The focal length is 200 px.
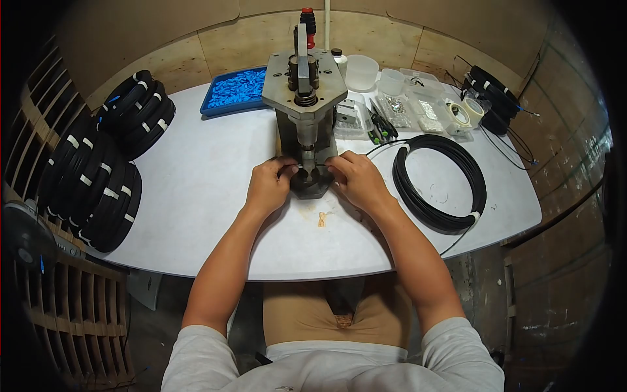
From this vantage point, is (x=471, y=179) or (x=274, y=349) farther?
(x=471, y=179)

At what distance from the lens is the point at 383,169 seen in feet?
1.596

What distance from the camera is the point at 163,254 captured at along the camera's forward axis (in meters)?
0.371

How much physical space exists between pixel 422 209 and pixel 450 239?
112mm

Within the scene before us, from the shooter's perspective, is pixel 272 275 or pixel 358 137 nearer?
pixel 272 275

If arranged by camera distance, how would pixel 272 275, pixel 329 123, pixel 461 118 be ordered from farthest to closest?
1. pixel 461 118
2. pixel 329 123
3. pixel 272 275

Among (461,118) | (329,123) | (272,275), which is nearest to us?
(272,275)

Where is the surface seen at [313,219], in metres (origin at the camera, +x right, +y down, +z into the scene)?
(0.004, 0.045, 0.419)

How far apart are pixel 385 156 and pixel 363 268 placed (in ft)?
0.980

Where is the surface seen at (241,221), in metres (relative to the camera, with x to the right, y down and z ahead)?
(-0.126, 0.043, 0.345)

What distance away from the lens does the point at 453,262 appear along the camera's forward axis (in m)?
1.052

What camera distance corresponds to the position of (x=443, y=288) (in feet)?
0.927

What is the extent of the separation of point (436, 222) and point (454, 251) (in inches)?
3.70

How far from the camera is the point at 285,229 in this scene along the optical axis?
0.406 meters

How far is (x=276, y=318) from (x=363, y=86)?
2.511 ft

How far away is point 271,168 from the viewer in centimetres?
36.1

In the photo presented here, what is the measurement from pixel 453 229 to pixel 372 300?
0.284 metres

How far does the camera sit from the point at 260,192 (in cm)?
35.3

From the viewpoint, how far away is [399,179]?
441mm

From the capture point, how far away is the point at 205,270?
0.997ft

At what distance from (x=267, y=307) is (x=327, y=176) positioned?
37.1 centimetres

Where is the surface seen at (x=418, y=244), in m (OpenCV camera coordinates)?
(0.196, 0.085, 0.325)
